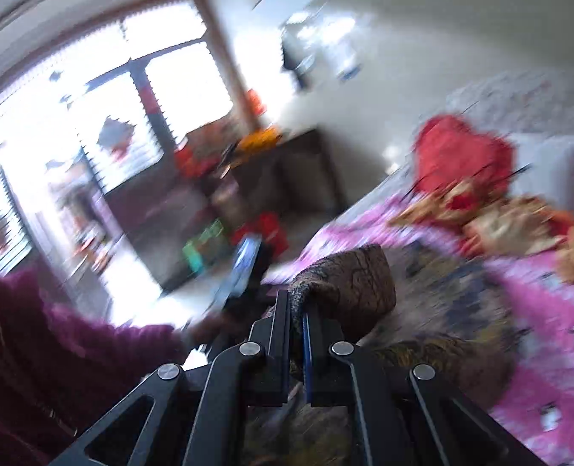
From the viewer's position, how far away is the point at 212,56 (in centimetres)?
207.9

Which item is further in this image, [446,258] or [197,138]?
[197,138]

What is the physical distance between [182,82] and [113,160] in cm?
95.4

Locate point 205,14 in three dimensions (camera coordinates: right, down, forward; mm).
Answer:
(-866, -2222, 1882)

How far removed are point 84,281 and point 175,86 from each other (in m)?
2.07

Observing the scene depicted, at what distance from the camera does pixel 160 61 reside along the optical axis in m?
1.85

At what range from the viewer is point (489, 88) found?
0.64m

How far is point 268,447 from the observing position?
1.008 ft

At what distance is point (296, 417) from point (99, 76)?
8.935 ft

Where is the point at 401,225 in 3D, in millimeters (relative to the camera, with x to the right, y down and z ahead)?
(276, -18, 594)

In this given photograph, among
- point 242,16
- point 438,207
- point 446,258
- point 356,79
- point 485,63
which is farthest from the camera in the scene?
point 242,16

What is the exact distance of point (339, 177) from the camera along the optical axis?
2.06 metres

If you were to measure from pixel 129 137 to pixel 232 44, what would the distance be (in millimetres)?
1330

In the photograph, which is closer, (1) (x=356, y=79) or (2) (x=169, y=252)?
(1) (x=356, y=79)

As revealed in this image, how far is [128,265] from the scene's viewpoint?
232.5cm

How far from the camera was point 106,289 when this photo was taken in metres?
2.27

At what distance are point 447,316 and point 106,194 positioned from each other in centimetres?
246.6

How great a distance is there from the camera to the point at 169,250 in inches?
89.71

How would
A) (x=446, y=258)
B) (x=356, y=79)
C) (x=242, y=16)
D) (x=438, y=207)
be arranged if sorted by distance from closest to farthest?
(x=446, y=258) < (x=438, y=207) < (x=356, y=79) < (x=242, y=16)

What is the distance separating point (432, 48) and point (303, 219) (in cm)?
188.7

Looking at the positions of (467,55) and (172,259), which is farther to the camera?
(172,259)

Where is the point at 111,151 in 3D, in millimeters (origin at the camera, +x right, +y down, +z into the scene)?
(-1549, -709, 1846)

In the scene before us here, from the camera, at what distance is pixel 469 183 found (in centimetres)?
57.0
